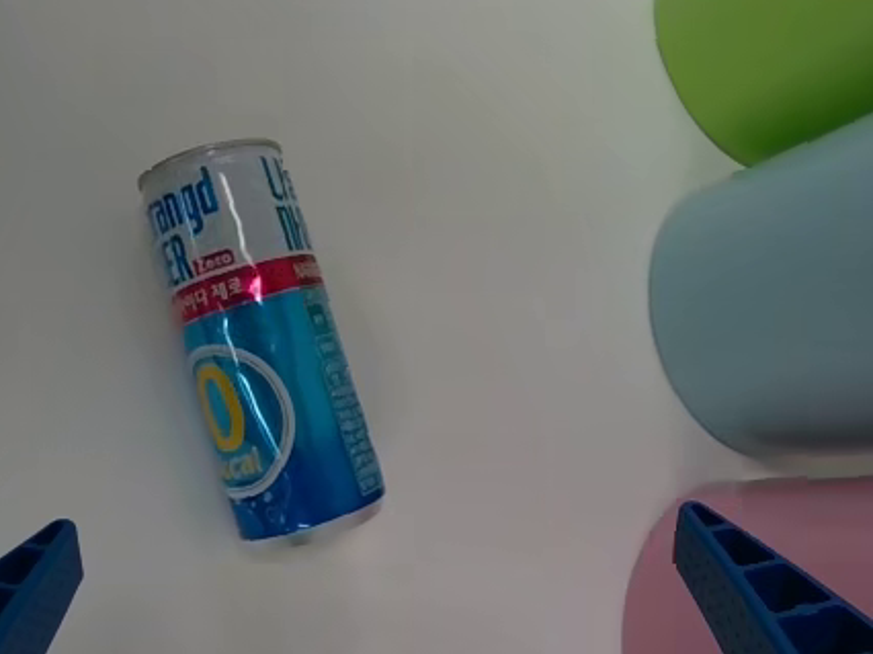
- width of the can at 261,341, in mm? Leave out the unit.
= 50
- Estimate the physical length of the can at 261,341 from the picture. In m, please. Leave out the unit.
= 0.129
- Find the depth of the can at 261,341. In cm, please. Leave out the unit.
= 25.9
